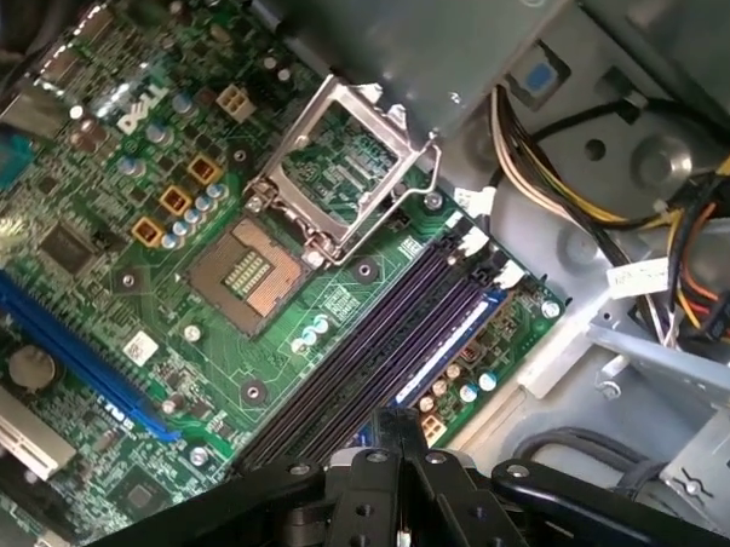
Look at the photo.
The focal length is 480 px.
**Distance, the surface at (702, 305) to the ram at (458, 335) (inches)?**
4.1

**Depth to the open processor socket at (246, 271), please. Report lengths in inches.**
8.4

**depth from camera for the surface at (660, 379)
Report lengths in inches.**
8.1

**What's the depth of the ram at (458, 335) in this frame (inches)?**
7.5

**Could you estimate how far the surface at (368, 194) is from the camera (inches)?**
7.7

